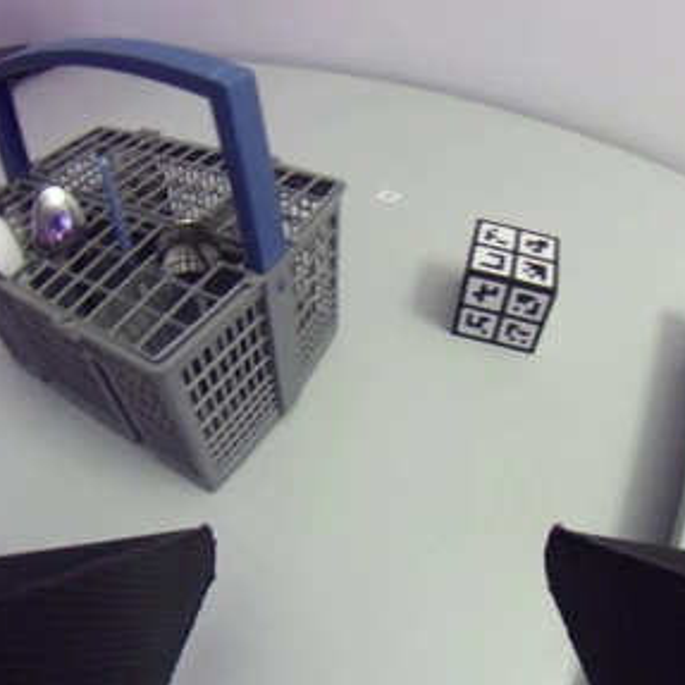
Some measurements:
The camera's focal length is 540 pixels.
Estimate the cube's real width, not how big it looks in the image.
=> About 0.059m.
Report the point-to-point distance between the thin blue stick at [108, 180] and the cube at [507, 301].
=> About 0.244m.
